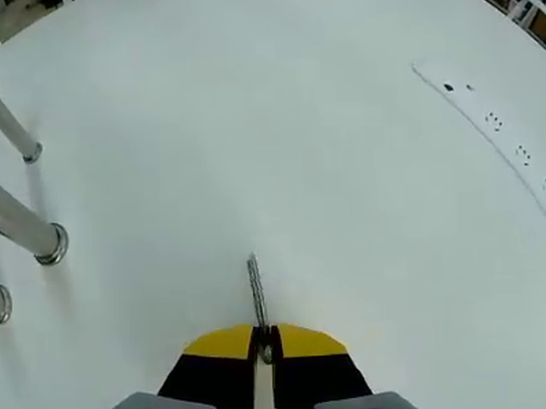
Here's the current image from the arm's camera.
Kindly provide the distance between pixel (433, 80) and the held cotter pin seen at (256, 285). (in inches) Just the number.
9.3
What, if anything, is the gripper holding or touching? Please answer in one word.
Pin
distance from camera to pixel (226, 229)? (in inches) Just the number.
5.7
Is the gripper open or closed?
It is closed.
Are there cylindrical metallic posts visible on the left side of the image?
Yes, there are.
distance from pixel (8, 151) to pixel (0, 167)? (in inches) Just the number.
0.6
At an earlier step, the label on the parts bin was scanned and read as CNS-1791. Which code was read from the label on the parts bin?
The code read from the parts bin label was CNS-1791.
